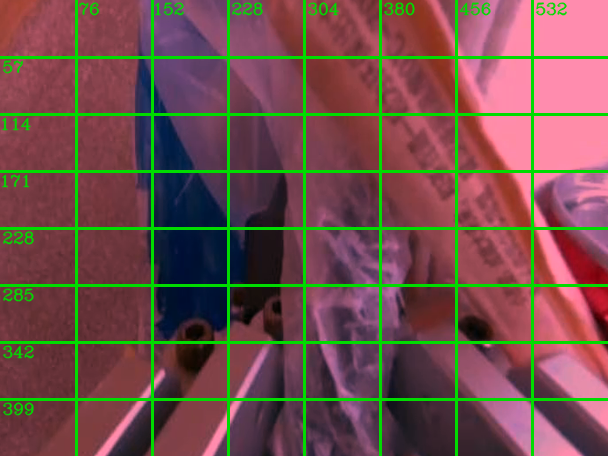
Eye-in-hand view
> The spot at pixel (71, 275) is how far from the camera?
39.5 centimeters
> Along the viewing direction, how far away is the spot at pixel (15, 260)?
37.1 centimeters
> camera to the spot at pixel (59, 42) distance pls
40.5 centimeters
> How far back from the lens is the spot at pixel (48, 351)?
37.9 centimeters
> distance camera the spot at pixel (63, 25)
40.9 centimeters
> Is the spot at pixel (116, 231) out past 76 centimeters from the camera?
no
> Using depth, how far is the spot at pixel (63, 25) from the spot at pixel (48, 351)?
24.4 centimeters
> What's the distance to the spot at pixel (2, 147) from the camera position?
37.3 centimeters
